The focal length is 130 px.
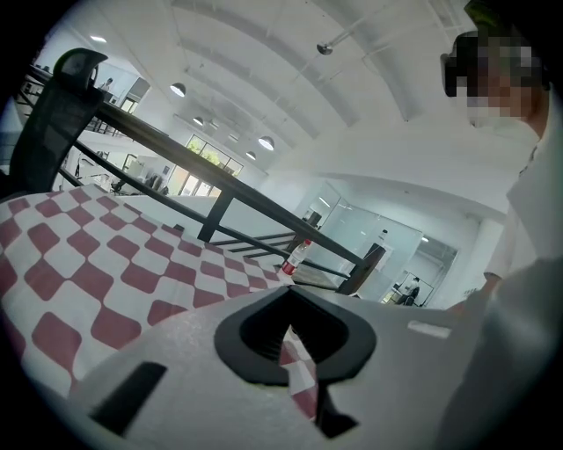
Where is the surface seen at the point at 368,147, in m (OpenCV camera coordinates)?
(1.726, -1.580, 2.258)

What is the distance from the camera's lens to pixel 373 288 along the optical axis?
2.865 meters

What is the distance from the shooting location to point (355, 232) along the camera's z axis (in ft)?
13.296

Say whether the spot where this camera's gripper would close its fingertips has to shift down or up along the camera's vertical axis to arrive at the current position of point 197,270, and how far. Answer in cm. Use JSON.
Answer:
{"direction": "down", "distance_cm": 9.9}

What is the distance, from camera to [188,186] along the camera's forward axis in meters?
5.387

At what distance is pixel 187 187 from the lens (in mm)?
5381

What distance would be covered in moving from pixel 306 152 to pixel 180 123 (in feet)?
20.593

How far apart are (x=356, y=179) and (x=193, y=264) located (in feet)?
9.284

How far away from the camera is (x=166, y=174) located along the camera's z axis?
4.849 meters

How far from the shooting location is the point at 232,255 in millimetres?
588

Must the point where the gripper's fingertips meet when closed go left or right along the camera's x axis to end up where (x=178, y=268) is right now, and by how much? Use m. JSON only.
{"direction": "left", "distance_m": 0.327}

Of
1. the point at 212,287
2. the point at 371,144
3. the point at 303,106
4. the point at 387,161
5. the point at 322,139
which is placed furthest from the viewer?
the point at 322,139

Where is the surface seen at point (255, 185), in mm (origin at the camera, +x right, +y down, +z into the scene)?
(-1422, -1865, 6345)

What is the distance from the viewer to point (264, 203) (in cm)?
66.0

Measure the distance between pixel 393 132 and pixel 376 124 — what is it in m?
0.677

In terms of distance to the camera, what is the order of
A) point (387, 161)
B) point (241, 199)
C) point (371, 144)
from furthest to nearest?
point (371, 144) → point (387, 161) → point (241, 199)

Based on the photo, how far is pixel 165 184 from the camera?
4.930 m

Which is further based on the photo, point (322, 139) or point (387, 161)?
point (322, 139)

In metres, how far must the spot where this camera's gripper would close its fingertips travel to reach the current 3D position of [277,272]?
0.626

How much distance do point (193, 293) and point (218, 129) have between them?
729.1 centimetres

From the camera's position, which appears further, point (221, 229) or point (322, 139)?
point (322, 139)

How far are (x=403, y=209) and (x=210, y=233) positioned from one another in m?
4.428

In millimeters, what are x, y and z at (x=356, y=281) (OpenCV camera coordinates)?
(934, 754, 1517)

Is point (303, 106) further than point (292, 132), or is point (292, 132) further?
point (292, 132)

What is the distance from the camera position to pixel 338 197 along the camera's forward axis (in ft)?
15.144

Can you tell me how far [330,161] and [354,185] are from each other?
1.563 meters

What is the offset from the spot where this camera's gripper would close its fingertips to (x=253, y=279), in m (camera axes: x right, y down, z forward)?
(-0.135, 0.181, 0.409)
